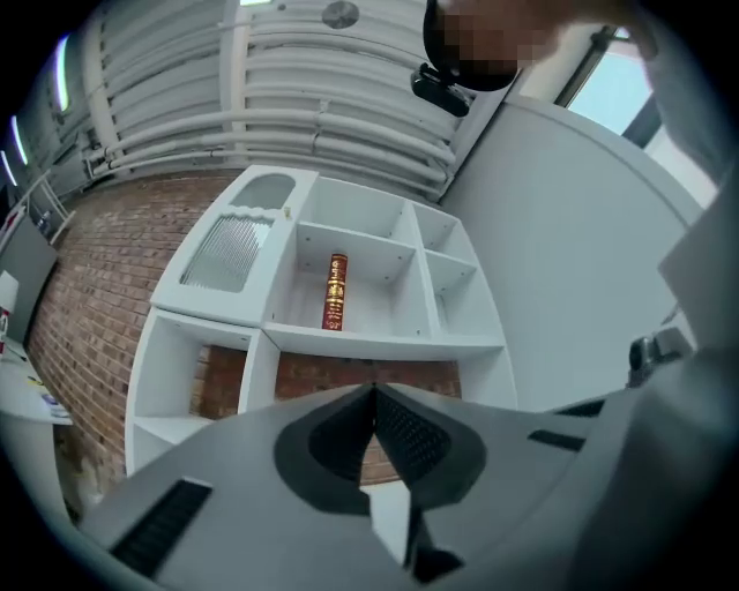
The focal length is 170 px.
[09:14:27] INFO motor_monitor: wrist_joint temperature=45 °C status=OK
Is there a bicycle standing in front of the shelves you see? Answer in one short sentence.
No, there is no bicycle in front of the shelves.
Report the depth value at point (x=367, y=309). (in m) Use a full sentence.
Relative to the camera, point (x=367, y=309) sits at a depth of 0.663 m.
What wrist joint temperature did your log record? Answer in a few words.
45 °C
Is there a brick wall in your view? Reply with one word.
Yes
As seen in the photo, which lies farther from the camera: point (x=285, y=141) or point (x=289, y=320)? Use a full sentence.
Measured from the camera, the farther of point (x=285, y=141) and point (x=289, y=320) is point (x=285, y=141).
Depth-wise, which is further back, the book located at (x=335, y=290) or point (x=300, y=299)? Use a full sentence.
Measured from the camera, the farther of the book located at (x=335, y=290) and point (x=300, y=299) is point (x=300, y=299).
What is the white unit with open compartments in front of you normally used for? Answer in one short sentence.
It is normally used for storing and displaying things.
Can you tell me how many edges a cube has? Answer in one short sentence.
A cube has twelve edges.
